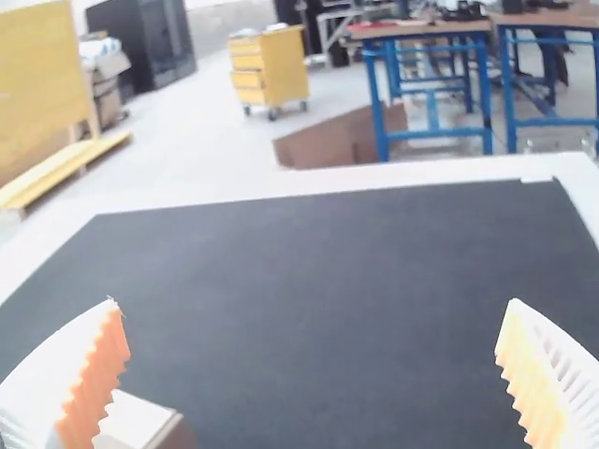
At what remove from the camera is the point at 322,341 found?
0.582 meters

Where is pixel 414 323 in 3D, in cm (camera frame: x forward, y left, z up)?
(58.1, -12.5, -10.1)

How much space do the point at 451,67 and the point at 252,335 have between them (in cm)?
553.9

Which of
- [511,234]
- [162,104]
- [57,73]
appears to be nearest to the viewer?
[511,234]

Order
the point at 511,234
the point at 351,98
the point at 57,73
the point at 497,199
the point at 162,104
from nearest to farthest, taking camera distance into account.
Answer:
the point at 511,234 < the point at 497,199 < the point at 57,73 < the point at 351,98 < the point at 162,104

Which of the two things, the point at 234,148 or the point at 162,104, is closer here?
the point at 234,148

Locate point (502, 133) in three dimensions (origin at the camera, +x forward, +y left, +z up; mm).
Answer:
(3625, -1495, 786)

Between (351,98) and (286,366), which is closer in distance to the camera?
(286,366)

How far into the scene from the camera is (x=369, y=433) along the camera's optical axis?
0.440 m

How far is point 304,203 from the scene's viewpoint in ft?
3.169

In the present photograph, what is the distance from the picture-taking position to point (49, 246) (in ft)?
3.361

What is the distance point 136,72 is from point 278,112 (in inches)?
137.86

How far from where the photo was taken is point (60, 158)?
4.802 meters

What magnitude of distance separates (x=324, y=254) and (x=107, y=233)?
513 millimetres

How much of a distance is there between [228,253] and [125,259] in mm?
204

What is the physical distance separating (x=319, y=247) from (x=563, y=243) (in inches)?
14.90

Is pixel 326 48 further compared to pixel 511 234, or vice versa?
pixel 326 48

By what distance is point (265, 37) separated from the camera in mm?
4969

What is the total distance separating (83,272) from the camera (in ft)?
2.831

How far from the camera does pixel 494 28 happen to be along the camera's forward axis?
2.783m

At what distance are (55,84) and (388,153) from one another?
3.638m

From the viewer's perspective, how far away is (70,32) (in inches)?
187.09

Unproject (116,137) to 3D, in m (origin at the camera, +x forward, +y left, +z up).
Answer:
(5.364, 2.135, 1.103)
